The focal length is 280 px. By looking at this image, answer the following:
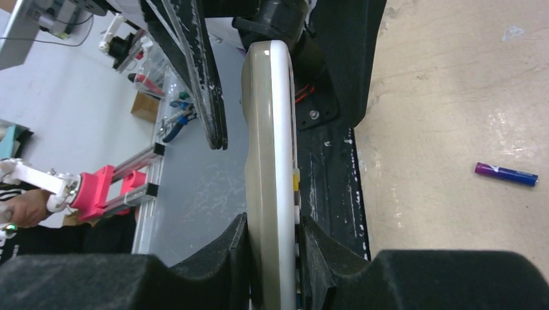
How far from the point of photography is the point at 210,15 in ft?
0.510

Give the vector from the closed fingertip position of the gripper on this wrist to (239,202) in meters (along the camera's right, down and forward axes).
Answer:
(-0.065, 0.046, 0.319)

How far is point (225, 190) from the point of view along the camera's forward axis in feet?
1.646

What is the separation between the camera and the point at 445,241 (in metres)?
0.262

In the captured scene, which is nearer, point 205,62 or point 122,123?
point 205,62

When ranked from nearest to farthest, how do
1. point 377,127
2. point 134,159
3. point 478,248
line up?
1. point 478,248
2. point 377,127
3. point 134,159

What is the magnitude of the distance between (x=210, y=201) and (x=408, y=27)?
0.418m

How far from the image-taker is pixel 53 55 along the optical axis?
86.98 inches

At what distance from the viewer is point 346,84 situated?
0.136 m

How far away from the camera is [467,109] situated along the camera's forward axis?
0.927 feet

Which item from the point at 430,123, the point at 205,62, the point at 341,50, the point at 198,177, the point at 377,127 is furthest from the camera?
the point at 198,177

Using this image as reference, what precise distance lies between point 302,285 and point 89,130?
2.650 metres

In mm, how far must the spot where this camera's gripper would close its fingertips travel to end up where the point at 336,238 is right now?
210

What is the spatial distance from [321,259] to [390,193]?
25.9cm

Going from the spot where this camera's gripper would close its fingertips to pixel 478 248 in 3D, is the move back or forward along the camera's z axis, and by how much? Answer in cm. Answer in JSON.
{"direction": "forward", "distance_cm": 9.6}

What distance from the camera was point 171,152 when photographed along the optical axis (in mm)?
692

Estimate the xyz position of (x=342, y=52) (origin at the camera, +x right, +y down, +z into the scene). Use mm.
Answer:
(30, -51, 135)

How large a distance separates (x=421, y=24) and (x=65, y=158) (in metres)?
2.478

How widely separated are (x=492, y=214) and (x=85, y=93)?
9.150ft

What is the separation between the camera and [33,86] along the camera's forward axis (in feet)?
6.724

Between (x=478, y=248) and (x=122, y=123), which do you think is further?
(x=122, y=123)

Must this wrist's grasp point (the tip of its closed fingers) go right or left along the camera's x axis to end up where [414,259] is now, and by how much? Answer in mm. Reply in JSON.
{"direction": "right", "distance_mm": 18}

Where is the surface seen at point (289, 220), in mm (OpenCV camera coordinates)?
(4, 24, 109)

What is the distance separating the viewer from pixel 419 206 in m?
0.286

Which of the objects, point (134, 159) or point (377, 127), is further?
point (134, 159)

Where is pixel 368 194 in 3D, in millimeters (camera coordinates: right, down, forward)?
(104, 42, 327)

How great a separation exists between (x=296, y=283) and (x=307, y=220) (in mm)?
25
